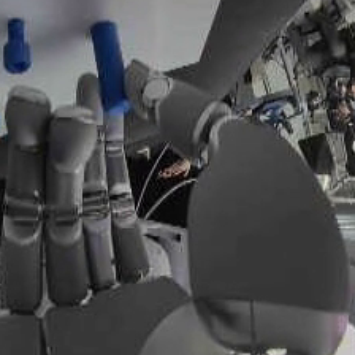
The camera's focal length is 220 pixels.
**Say the depth of the spot at pixel [64, 99].**
181 mm

**Check if the blue peg at [108, 67] is closer to camera than the spot at pixel [325, 148].**
yes

**Say which is nearer to the lens: the spot at pixel [183, 65] or the spot at pixel [309, 51].**
the spot at pixel [183, 65]

**I want to know how far the spot at pixel [232, 16] is from the camera.**
155 mm

**What's the distance to the spot at pixel [167, 56] from the camera position?**
183 mm

**What's the range from the camera to the spot at pixel [251, 24]?**
175 mm

**Not the pixel distance, the real one: how far is the spot at pixel [251, 24] from the blue peg at [108, 67]?**
149 mm

